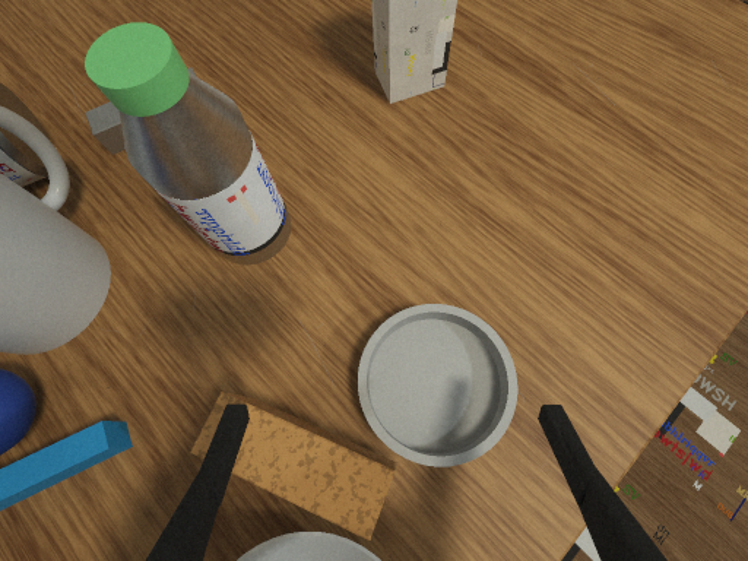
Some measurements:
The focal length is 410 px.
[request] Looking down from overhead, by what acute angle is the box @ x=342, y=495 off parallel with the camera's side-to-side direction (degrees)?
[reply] 23
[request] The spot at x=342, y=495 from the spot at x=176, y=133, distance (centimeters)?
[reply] 15.8
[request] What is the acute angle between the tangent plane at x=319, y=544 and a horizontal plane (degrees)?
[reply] 50
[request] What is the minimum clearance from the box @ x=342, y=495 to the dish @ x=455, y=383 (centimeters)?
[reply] 0.5
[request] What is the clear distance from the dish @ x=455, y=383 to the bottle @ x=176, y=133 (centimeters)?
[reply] 8.2
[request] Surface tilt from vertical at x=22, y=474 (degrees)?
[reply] 90
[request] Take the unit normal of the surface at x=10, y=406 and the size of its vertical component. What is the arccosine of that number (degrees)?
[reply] 77
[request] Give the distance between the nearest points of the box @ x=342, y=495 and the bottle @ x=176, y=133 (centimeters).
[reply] 8.0
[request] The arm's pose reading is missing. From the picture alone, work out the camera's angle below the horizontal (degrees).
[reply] 70
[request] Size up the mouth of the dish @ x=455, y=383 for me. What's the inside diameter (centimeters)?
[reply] 7.2
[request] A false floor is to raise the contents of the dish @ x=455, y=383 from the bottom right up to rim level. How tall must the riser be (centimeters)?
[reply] 1.4
